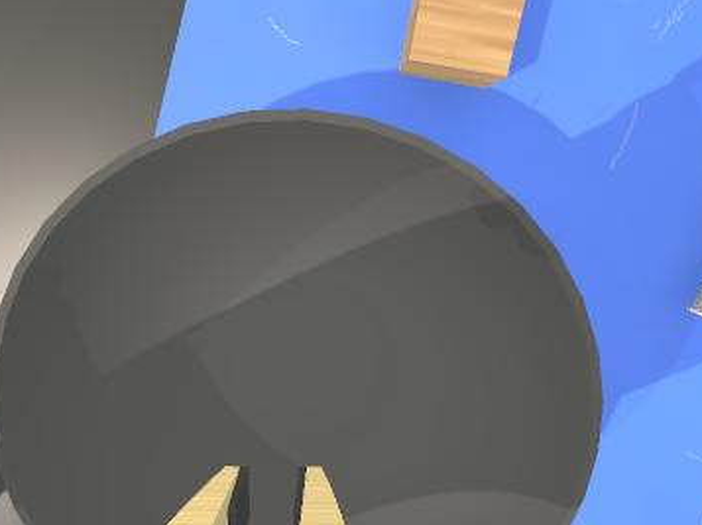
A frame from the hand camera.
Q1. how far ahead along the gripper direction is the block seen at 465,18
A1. The block seen at 465,18 is 8.6 cm ahead.

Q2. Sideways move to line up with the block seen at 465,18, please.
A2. 5.3 cm to the right, more or less.

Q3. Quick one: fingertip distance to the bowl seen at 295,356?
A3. 11.5 cm, roughly.

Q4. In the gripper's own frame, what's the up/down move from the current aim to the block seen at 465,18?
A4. Roughly 11.4 cm up.

